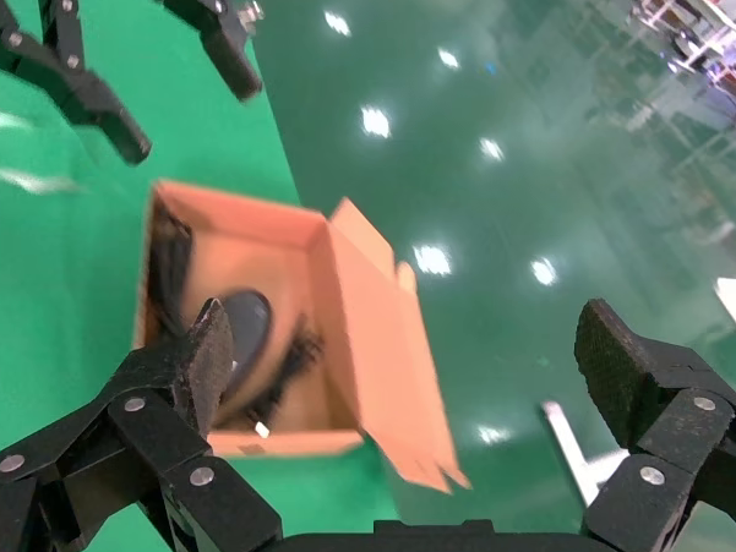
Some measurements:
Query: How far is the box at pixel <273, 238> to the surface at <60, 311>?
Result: ~22.4 centimeters
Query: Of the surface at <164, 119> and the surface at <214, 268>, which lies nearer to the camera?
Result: the surface at <214, 268>
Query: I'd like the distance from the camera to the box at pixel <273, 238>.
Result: ~59.1 centimeters
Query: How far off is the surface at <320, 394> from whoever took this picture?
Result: ~52.9 centimeters
